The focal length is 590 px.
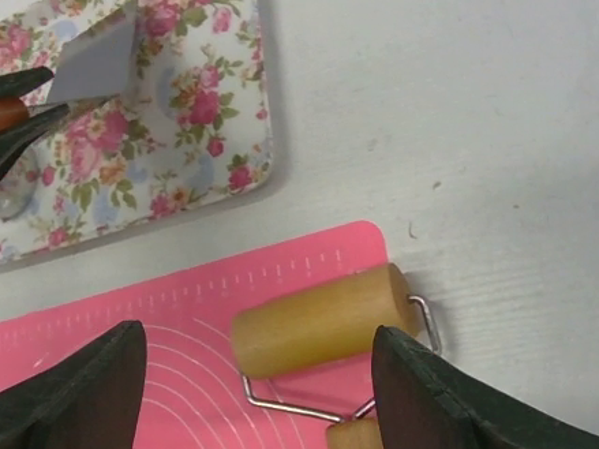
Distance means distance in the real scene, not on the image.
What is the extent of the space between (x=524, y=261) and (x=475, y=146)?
2.61 inches

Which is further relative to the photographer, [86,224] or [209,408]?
[86,224]

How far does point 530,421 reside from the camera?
0.084 metres

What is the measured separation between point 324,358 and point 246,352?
1.63 inches

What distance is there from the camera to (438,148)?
33.0 cm

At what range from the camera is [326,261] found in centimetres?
34.3

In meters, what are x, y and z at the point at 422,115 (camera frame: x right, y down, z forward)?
(0.068, -0.060, 0.338)

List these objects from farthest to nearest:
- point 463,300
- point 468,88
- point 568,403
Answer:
point 468,88 → point 463,300 → point 568,403

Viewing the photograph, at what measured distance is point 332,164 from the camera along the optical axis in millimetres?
355

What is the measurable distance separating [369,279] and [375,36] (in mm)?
154

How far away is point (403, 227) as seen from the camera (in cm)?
32.9

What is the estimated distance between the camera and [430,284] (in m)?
0.315

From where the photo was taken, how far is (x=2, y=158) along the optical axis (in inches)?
10.18

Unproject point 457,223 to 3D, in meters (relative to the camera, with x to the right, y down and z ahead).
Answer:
(0.083, 0.000, 0.317)

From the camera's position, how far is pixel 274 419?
13.19 inches

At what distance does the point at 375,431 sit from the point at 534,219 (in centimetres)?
13.2

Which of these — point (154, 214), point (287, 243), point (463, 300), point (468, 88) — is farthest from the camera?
point (154, 214)

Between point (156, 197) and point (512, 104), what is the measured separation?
0.755 feet

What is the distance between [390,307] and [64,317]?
25.8cm

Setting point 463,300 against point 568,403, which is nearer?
point 568,403

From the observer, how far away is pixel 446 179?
1.063ft

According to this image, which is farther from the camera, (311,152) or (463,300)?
(311,152)

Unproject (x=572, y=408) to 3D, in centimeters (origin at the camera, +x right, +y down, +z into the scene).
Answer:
(12.6, 8.5, 27.5)
